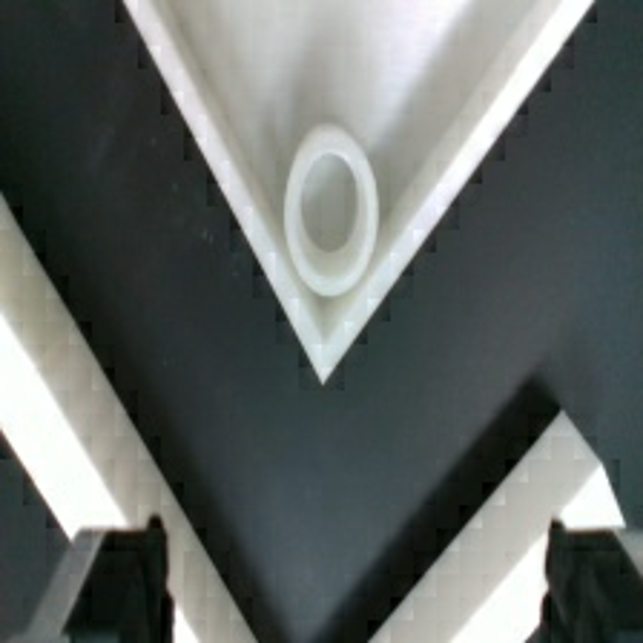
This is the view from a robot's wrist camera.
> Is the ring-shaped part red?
No, the ring-shaped part is white.
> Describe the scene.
A white, tray-like piece with raised edges points its corner toward the middle of the view, with a white ring near that corner. Thick white bars lie at the lower left and lower right on a dark surface. Dark gripper fingertips show at the bottom edges.
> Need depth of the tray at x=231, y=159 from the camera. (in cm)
15.4
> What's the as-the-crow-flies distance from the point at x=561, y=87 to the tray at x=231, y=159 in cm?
12.9
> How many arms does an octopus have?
An octopus has eight arms.
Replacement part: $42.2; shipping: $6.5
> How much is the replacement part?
The replacement part costs $42.2.
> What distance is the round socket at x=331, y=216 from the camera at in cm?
17.9
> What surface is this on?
A dark, matte surface
